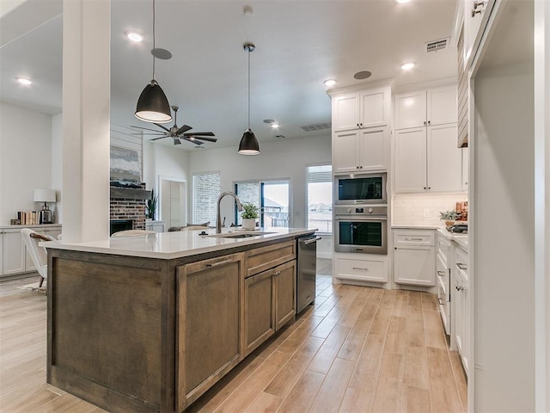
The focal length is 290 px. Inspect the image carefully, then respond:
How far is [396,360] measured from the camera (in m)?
2.16

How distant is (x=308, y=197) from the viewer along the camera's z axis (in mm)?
7320

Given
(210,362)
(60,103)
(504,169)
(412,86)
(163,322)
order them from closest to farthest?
(504,169) < (163,322) < (210,362) < (412,86) < (60,103)

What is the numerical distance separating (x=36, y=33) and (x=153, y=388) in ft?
12.2

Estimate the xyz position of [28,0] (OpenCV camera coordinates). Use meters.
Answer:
(-1.89, -1.58, 2.22)

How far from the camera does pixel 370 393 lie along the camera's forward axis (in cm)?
177

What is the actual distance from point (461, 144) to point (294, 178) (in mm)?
5263

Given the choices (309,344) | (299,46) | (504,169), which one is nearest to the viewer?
(504,169)

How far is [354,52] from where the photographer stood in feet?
11.3

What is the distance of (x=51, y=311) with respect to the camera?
1797mm

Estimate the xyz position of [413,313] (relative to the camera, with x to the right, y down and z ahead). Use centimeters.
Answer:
(152, 117, 315)

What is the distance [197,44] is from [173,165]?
5.51m

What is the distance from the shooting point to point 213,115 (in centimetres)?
579

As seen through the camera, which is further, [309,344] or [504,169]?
[309,344]

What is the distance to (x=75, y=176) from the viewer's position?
6.28 feet

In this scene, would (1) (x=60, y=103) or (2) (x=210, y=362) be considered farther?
(1) (x=60, y=103)

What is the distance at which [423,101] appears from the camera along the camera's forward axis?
4.20 meters

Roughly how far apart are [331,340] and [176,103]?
179 inches

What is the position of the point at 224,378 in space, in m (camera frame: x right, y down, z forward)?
(-0.34, 1.14, 1.92)

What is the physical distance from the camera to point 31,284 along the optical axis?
438 cm

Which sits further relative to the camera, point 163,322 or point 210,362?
point 210,362

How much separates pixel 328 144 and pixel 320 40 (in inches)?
158

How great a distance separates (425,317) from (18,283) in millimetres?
5777
